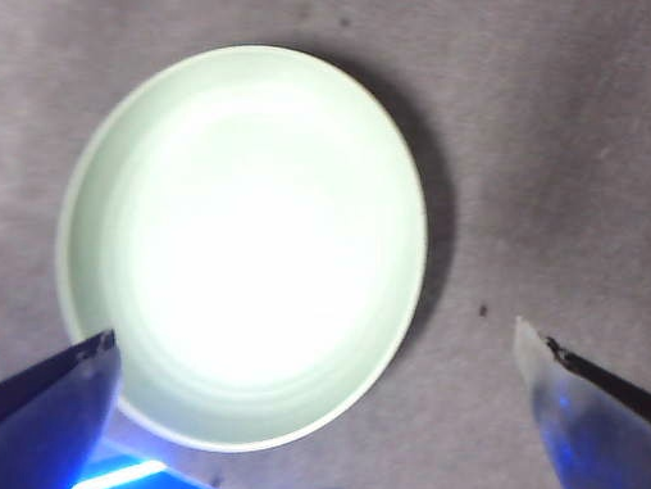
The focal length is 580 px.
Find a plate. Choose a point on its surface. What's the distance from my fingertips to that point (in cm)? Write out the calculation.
Where the fingertips would meet: at (323, 346), depth: about 13.4 cm
Plate: at (96, 172), depth: about 31.6 cm
Ahead = object depth - fingertip depth = 31.6 - 13.4 = 18.2 cm
Right of the fingertips: about -12.4 cm
Down from the fingertips: about -6.0 cm
Straight-line distance = sqrt(ahead^2 + right^2 + down^2) = sqrt(18.2^2 + (-12.4)^2 + (-6.0)^2) = 22.8 cm
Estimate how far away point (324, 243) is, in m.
0.297
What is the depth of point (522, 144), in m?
0.274
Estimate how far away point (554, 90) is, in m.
0.272
